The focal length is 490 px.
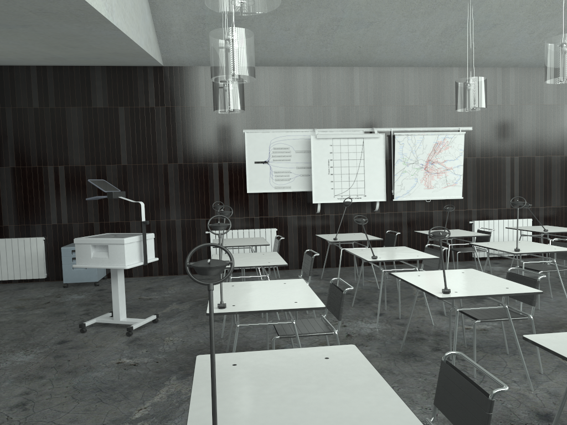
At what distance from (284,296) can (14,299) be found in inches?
187

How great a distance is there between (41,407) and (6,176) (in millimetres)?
5206

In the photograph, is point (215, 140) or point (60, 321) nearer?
point (60, 321)

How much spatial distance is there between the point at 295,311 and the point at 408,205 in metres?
5.55

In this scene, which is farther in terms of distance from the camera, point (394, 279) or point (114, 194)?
point (394, 279)

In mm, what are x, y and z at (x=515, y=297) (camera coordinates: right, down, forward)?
(1719, 633, 3634)

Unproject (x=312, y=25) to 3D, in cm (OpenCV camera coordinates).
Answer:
(40, -260, 681)

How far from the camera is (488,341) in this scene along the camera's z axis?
13.8 ft

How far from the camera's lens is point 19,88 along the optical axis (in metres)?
7.30

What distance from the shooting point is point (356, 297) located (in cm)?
590

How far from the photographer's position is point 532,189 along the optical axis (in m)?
8.41

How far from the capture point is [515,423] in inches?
110

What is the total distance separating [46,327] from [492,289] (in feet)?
13.8

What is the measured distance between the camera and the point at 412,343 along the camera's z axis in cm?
418

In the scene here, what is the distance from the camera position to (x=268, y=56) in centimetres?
749

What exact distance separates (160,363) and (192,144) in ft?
14.5

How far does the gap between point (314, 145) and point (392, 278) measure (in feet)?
7.73

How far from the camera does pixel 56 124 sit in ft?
24.2

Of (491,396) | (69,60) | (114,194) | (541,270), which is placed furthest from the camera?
(69,60)

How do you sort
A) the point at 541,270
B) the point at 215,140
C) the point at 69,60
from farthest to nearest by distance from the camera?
the point at 215,140 > the point at 69,60 > the point at 541,270

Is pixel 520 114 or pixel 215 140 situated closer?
pixel 215 140

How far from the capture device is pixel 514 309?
360cm

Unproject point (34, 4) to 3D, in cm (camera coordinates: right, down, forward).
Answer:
(-161, -134, 317)
